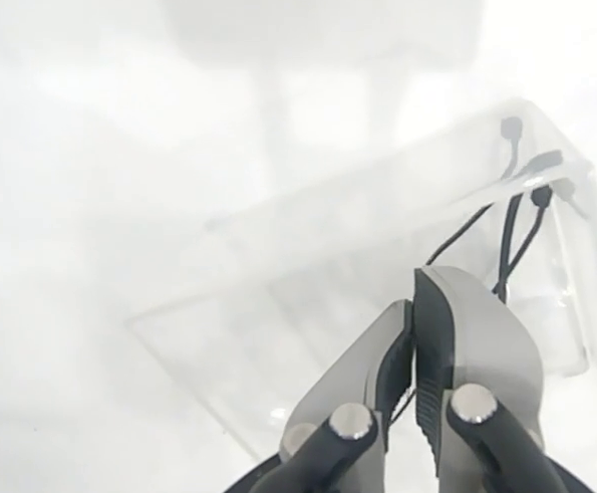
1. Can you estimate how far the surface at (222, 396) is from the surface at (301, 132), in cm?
roughly 10.4 centimeters
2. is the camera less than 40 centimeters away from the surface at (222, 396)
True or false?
True
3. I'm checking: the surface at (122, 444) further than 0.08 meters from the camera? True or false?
True
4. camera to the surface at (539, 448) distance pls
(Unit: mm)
Close to 66 millimeters.
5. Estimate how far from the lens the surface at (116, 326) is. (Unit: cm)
Around 16.6 centimeters.
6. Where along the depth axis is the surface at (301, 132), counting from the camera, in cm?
I'd estimate 11.7 centimeters.
